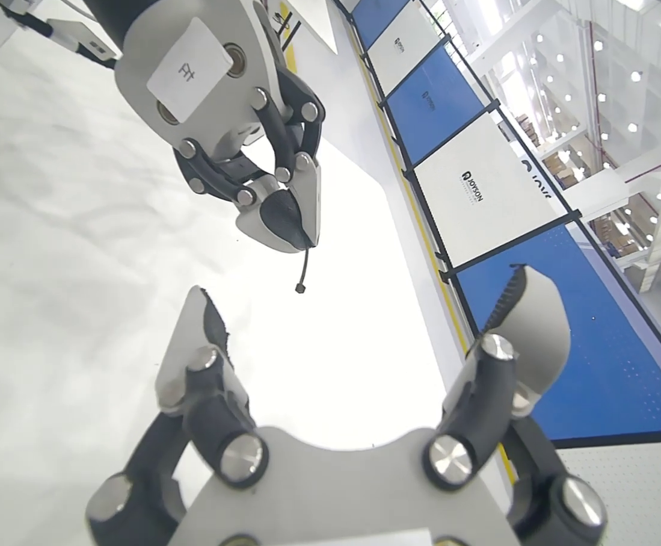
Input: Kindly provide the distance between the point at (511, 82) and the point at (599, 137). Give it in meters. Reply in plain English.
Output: The distance from the point at (511, 82) to the point at (599, 137) is 1.636 meters.
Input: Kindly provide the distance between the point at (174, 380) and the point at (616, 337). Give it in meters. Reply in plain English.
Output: The distance from the point at (174, 380) to the point at (616, 337) is 2.399 meters.
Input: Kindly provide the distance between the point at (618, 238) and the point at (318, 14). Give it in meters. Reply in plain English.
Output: The distance from the point at (618, 238) to the point at (318, 14) is 5.009 meters.
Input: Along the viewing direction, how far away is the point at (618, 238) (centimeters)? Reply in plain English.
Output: The range from the camera to the point at (618, 238) is 363.5 centimeters.
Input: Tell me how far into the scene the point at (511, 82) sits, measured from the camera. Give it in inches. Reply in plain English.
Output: The estimated depth of the point at (511, 82) from the camera is 167.8 inches.
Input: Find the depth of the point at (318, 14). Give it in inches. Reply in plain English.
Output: Seen from the camera, the point at (318, 14) lies at a depth of 50.1 inches.
